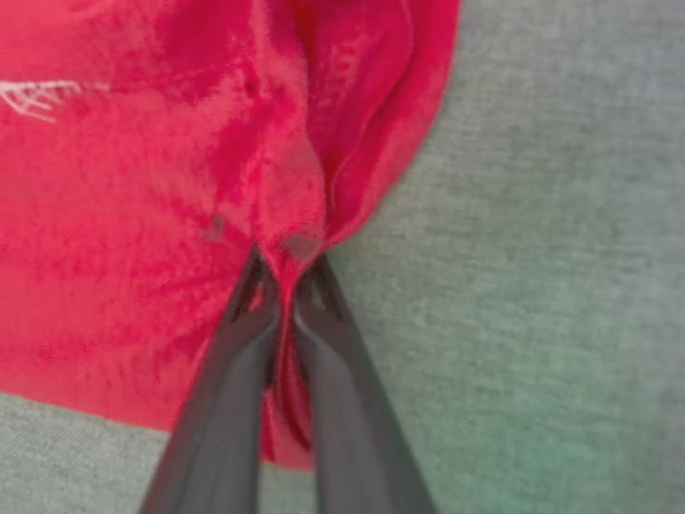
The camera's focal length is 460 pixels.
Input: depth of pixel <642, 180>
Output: 86 mm
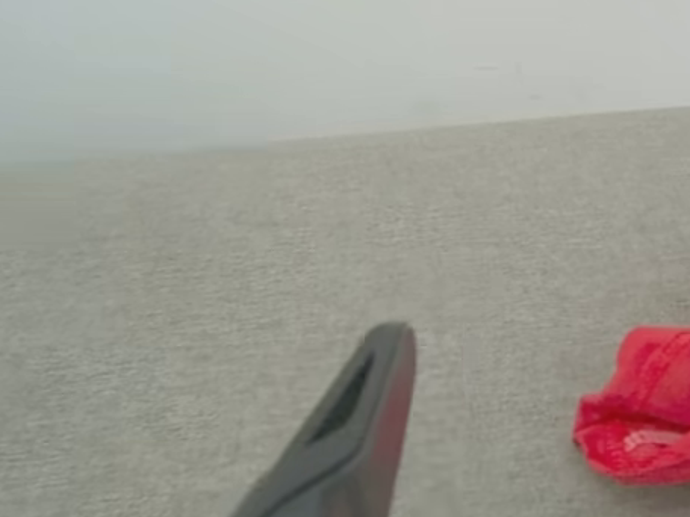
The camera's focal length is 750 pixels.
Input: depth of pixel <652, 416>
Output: 213 mm
